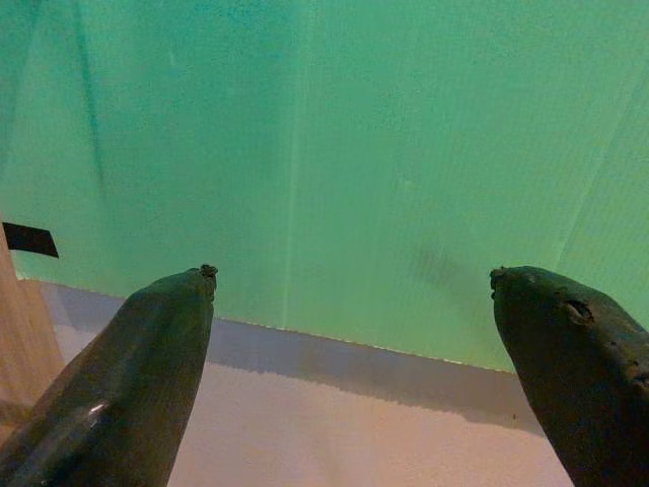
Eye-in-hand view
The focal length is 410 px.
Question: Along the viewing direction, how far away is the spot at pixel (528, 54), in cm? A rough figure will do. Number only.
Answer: 16

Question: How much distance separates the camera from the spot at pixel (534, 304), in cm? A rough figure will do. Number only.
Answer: 8

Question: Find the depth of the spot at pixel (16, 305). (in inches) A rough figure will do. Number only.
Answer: 10

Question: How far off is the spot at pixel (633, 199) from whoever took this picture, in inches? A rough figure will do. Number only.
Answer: 7

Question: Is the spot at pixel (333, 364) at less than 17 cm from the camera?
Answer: nope

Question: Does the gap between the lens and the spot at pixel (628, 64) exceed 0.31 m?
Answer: nope

